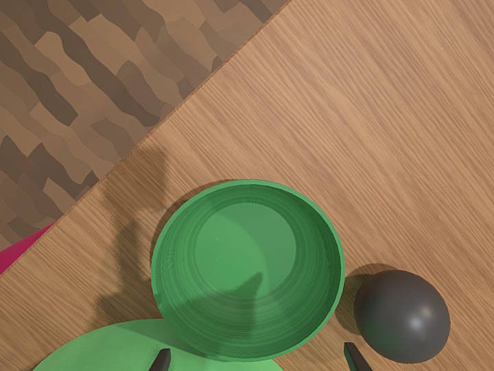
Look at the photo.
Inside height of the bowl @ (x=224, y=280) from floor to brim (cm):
3.7
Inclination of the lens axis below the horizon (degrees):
79
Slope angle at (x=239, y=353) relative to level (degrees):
84
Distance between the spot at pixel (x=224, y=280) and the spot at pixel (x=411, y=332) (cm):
11.9
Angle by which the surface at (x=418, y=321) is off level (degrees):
23
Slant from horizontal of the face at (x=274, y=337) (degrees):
71
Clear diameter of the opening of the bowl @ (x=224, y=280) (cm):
10.8
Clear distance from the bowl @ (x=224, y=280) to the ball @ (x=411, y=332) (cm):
2.1
